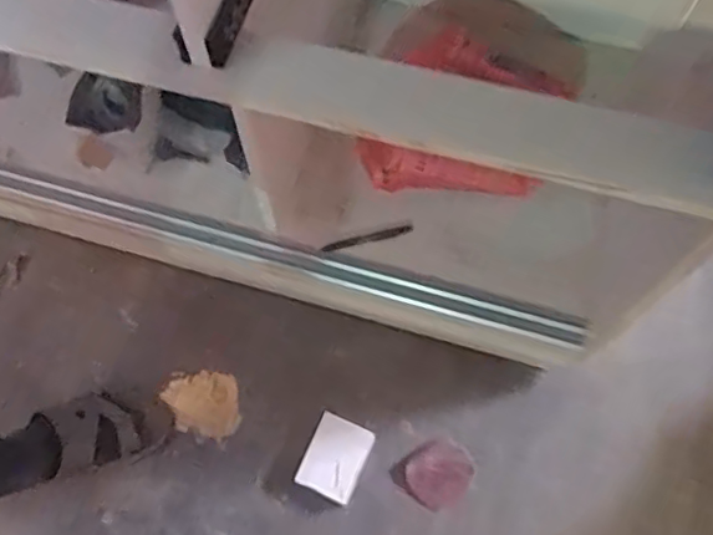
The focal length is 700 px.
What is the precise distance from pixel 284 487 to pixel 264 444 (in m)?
0.07

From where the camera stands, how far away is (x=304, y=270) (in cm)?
102.3

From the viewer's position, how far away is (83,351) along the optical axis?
111.0 cm

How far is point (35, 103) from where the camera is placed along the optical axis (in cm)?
113.7

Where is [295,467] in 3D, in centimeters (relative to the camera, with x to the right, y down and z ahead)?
(-9.0, 29.5, 103.5)

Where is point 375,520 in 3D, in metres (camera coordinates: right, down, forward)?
(0.026, 0.361, 1.008)

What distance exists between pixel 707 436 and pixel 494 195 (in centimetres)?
51.2

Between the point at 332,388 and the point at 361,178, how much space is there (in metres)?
0.33

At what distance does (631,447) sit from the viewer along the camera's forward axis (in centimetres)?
111.1

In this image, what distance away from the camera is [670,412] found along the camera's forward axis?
3.755 ft

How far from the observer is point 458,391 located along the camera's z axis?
1.08 meters

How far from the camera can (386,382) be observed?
109.0 cm

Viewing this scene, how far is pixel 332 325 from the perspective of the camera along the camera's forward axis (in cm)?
112.3

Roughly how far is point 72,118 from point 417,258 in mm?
554

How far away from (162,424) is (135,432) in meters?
0.04

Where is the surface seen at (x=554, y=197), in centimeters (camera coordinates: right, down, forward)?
(27.8, -9.9, 101.2)

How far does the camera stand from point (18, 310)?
1.15 meters

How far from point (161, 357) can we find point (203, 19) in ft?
2.17
